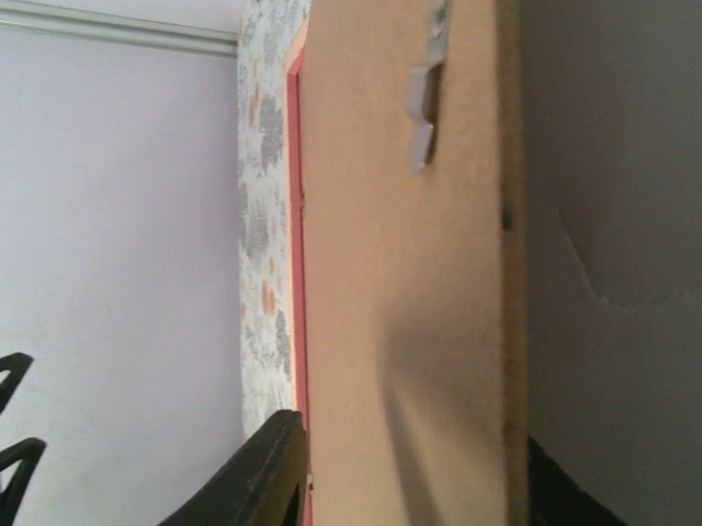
- viewer distance to the spot at (x=181, y=37): 71.4 cm.
- distance camera to the spot at (x=219, y=75): 75.4 cm.
- sensor-to-spot at (x=214, y=318) distance: 78.5 cm.
- the spot at (x=168, y=390) z distance from camera: 77.1 cm.
- the spot at (x=85, y=209) z distance from camera: 70.5 cm.
